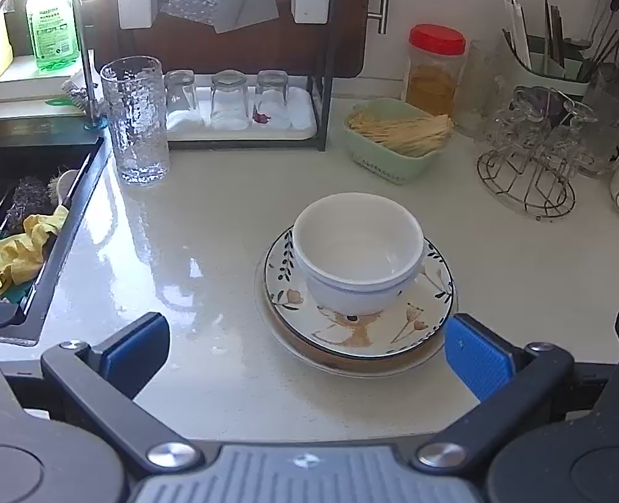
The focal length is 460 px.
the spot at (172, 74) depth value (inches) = 24.8
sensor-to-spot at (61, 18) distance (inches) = 26.1
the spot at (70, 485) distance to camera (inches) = 2.0
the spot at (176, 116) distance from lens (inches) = 26.6
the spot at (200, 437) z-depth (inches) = 14.4
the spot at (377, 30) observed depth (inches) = 25.9
